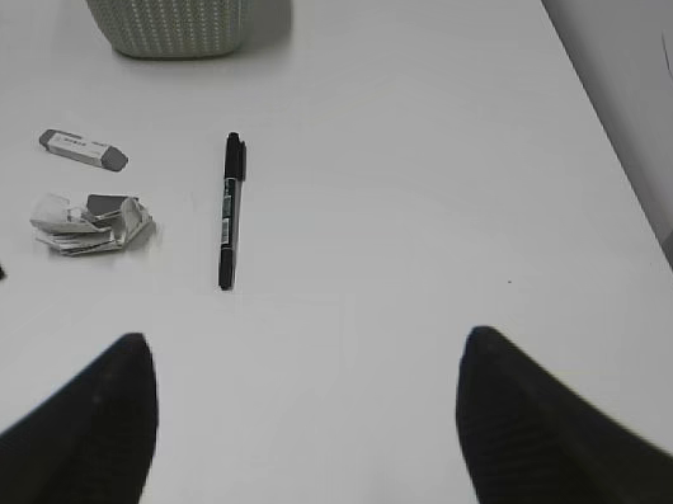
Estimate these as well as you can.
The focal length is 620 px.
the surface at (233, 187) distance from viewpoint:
0.436 m
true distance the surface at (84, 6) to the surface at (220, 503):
0.468 m
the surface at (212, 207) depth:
0.435 m
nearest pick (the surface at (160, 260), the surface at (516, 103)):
The surface at (160, 260)
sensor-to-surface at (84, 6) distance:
0.571 m
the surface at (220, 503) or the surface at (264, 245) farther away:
The surface at (264, 245)
